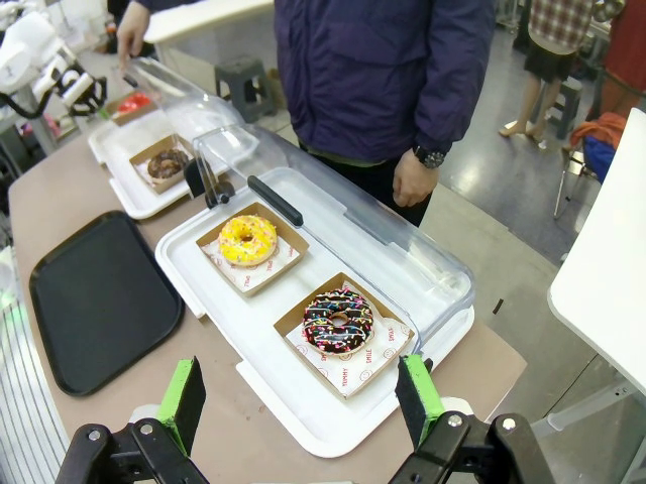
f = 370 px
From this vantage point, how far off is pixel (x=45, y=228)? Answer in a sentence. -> The camera is 26 inches from pixel (x=45, y=228).
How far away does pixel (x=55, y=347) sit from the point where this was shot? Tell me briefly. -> Maybe 20 inches.
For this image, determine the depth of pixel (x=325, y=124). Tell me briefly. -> Somewhere near 28 inches.
